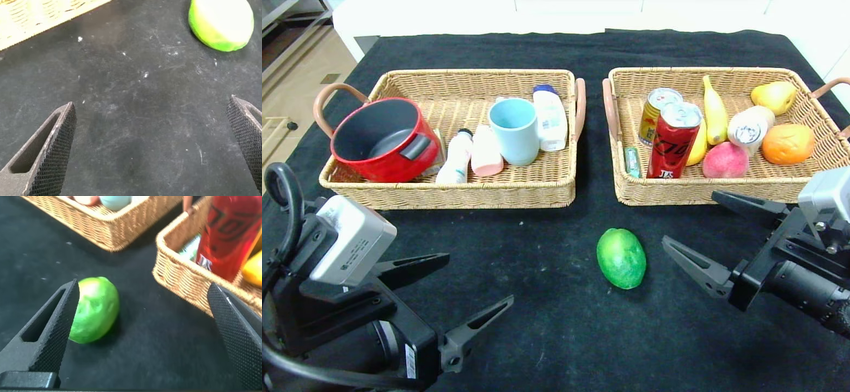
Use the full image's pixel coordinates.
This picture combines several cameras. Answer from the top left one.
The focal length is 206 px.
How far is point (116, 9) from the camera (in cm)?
26.7
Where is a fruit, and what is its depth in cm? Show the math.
Position in the image: (221, 23)
Opposite edges: (189, 26), (254, 26)
Size in pixels = 254 - 189 = 65 px
Real size ≈ 7.5 cm
Depth = focal length × real size / size in pixels = 206 × 7.5 / 65 = 23.8 cm
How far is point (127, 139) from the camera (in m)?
0.231
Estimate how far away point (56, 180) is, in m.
0.094
